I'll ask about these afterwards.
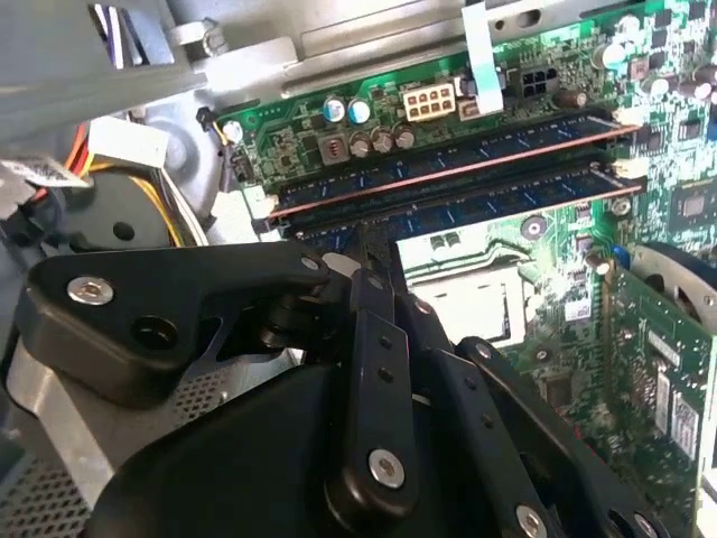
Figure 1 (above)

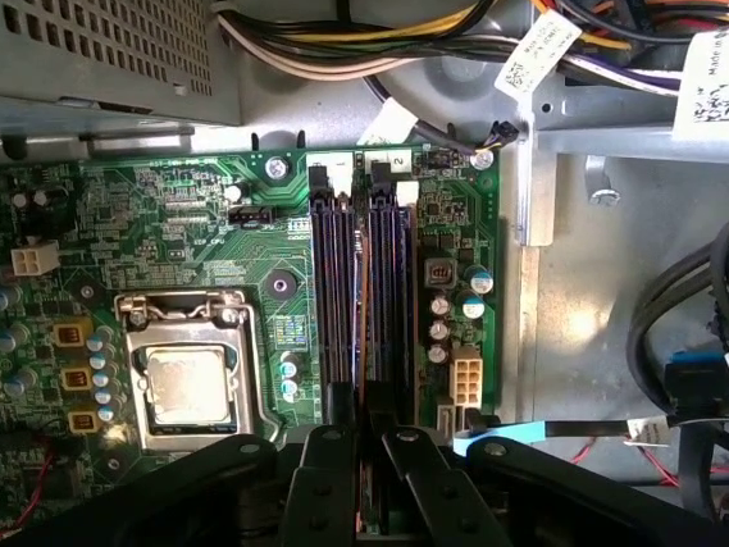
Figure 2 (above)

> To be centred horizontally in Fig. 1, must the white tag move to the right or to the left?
right
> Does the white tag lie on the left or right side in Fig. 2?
right
